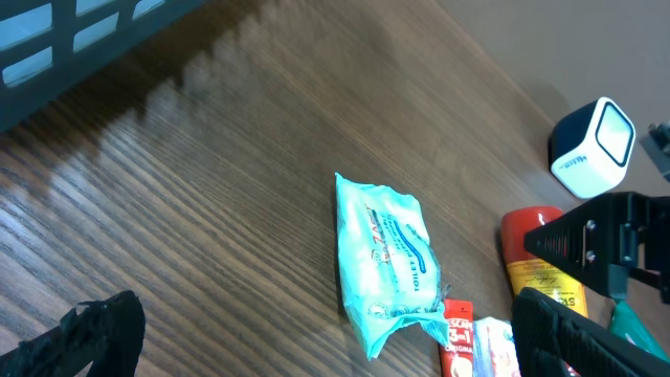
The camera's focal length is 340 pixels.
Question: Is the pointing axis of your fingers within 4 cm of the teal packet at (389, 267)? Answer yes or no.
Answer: no

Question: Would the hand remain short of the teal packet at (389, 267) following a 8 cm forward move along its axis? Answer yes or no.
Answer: yes

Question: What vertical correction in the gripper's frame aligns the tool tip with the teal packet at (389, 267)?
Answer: down 6.3 cm

